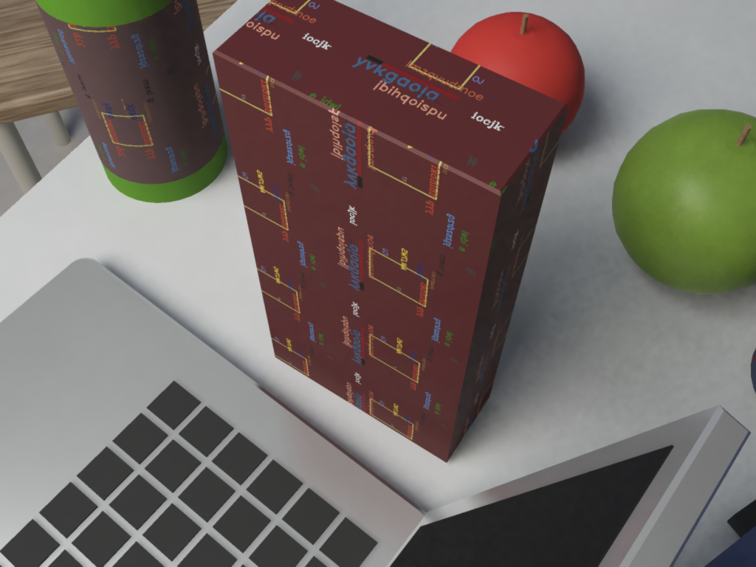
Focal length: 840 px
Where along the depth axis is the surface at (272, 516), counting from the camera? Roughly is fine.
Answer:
Approximately 13 inches
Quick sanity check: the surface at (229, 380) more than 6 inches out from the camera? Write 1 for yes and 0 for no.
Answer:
1
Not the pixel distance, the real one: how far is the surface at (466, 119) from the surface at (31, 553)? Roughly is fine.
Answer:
Approximately 9 inches
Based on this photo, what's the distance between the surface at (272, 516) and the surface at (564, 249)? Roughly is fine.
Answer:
Approximately 8 inches
